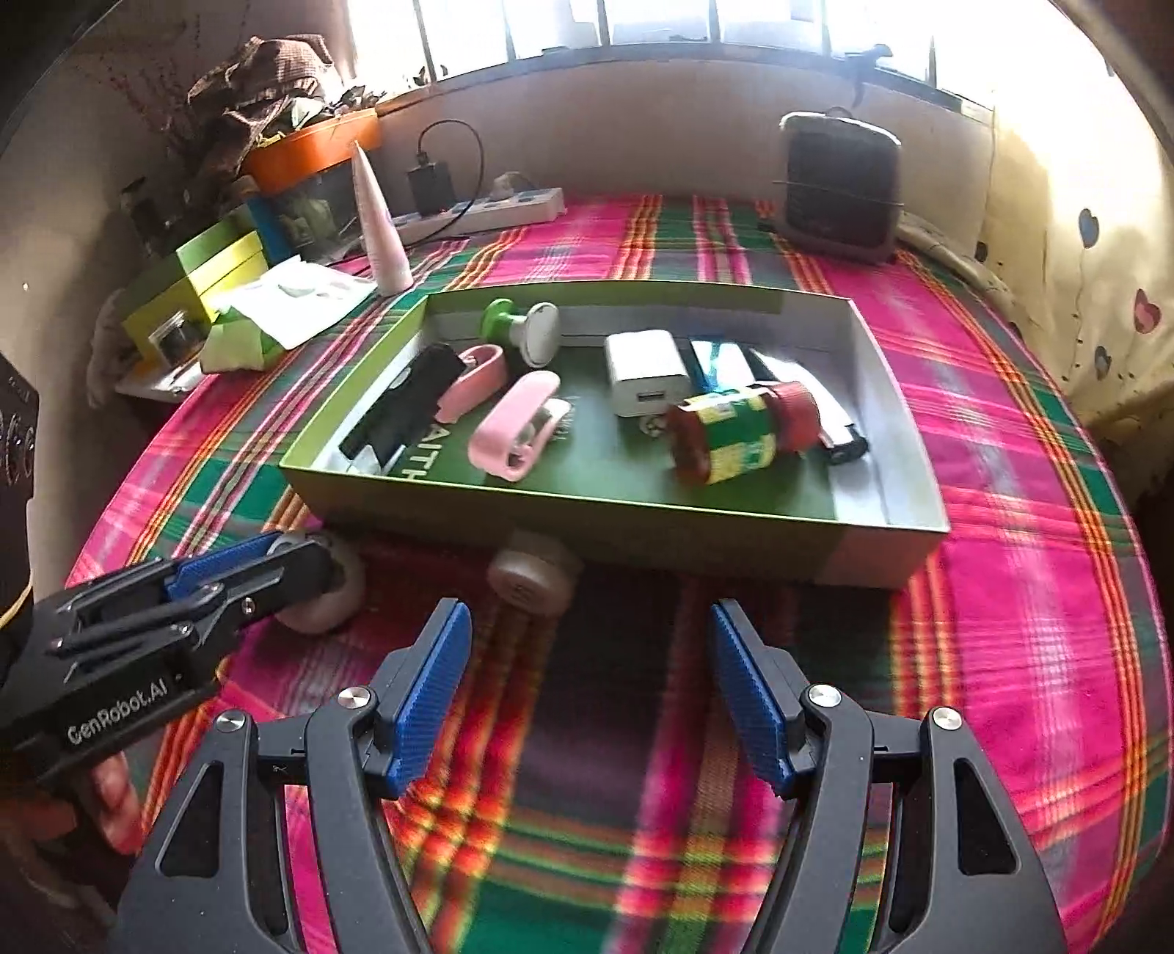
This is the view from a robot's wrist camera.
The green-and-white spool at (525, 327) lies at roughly 20.4 cm from the camera.
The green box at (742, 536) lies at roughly 12.1 cm from the camera.
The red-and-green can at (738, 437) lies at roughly 14.6 cm from the camera.
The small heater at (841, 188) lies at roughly 26.8 cm from the camera.
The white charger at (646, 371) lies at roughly 18.2 cm from the camera.
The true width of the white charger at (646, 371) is 3.4 cm.
